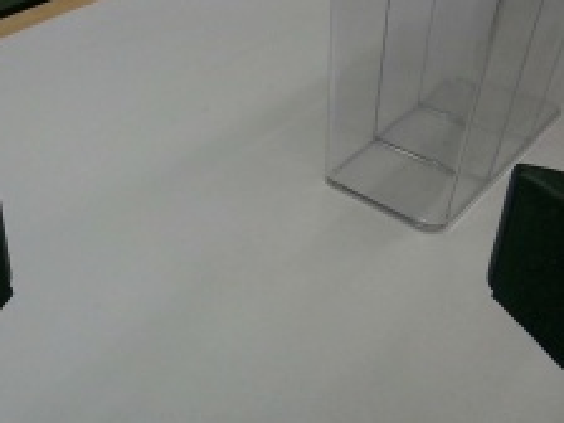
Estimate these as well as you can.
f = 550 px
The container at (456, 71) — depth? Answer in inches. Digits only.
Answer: 7.5
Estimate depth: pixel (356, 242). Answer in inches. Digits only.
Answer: 9.2
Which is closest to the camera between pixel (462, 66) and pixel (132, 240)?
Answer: pixel (462, 66)
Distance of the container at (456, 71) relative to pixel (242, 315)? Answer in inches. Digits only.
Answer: 4.5
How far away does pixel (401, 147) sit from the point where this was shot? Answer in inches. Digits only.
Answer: 8.8
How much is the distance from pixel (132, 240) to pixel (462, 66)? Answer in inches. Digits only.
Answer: 5.8
